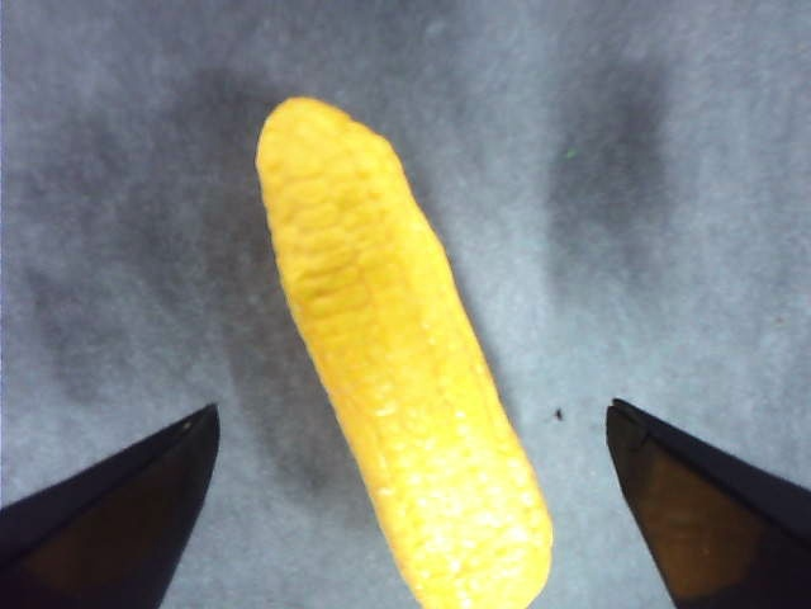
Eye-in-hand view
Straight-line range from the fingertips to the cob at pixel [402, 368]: 1.3 centimetres.
